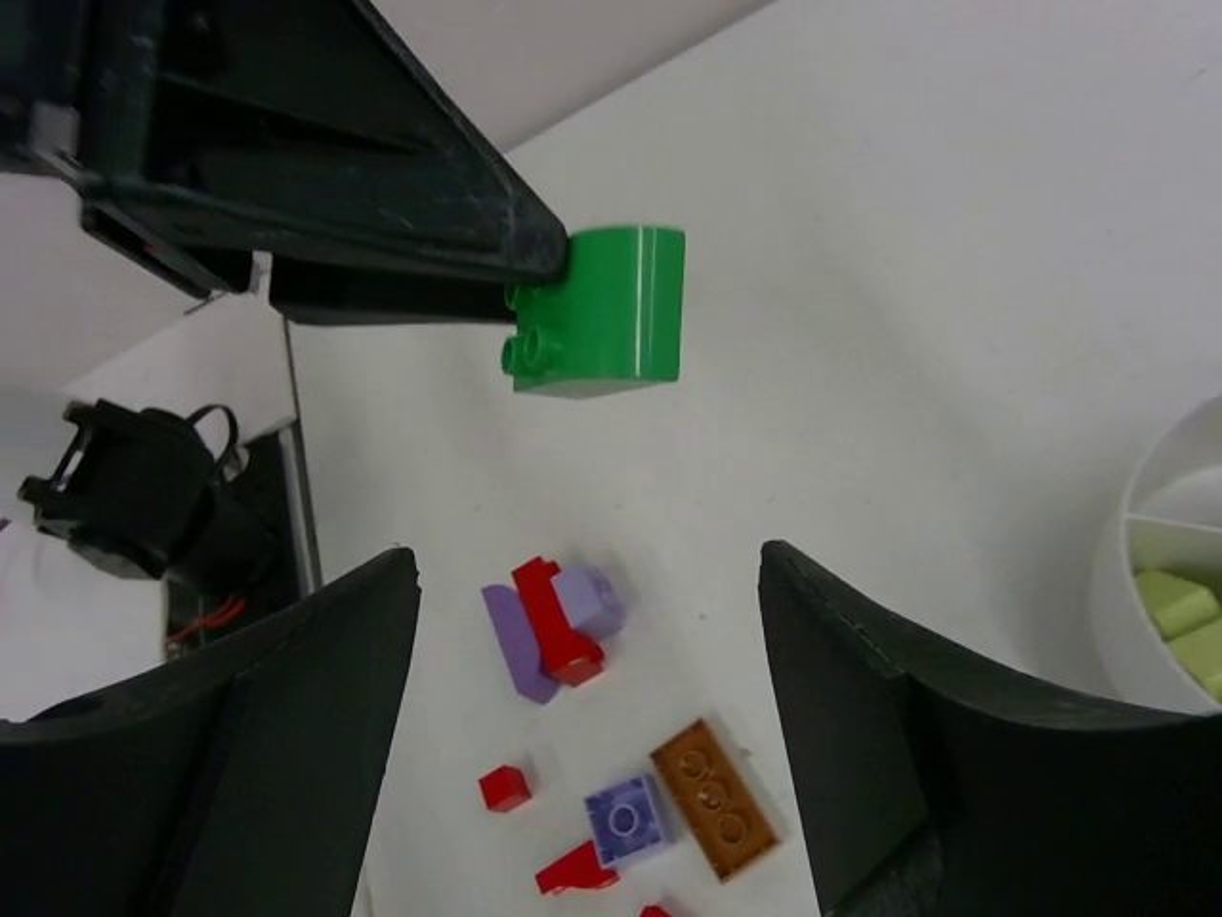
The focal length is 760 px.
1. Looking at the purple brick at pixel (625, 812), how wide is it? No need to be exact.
3 cm
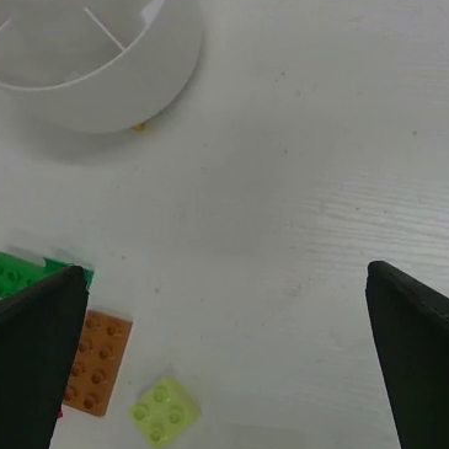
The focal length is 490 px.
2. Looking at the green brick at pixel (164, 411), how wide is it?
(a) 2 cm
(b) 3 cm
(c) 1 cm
b
